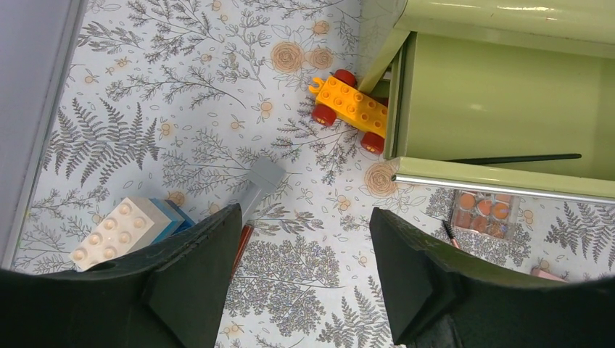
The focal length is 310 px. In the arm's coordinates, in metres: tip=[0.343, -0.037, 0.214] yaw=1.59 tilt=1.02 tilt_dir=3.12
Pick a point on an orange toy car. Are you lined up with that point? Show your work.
Orange toy car: pixel (352, 109)
Where the gripper would land if lowered straight down: (296, 221)
Error right in the picture ≈ 0.059 m
Error up in the picture ≈ 0.120 m
Picture right, in the arm's axes = (cos(yaw), sin(yaw)) = (cos(1.59), sin(1.59)) = (-0.019, 1.000)
Picture up, in the arm's axes = (-sin(yaw), cos(yaw)) = (-1.000, -0.019)
Move = error right × picture right + error up × picture up = 0.059 × (-0.019, 1.000) + 0.120 × (-1.000, -0.019) = (-0.121, 0.057) m
Goal = tip + move = (0.343, -0.037) + (-0.121, 0.057) = (0.222, 0.020) m
Distance to move = √((-0.121)² + 0.057²) = 0.134 m
Lined up (within 0.02 m)? 0.134 ≥ 0.02, so no
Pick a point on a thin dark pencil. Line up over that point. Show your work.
Thin dark pencil: pixel (515, 158)
Where the gripper would land if lowered straight down: (296, 221)
Error right in the picture ≈ 0.202 m
Error up in the picture ≈ 0.057 m
Picture right, in the arm's axes = (cos(yaw), sin(yaw)) = (cos(1.59), sin(1.59)) = (-0.019, 1.000)
Picture up, in the arm's axes = (-sin(yaw), cos(yaw)) = (-1.000, -0.019)
Move = error right × picture right + error up × picture up = 0.202 × (-0.019, 1.000) + 0.057 × (-1.000, -0.019) = (-0.061, 0.201) m
Goal = tip + move = (0.343, -0.037) + (-0.061, 0.201) = (0.282, 0.164) m
Distance to move = √((-0.061)² + 0.201²) = 0.210 m
Already lined up (within 0.02 m)? 0.210 ≥ 0.02, so no
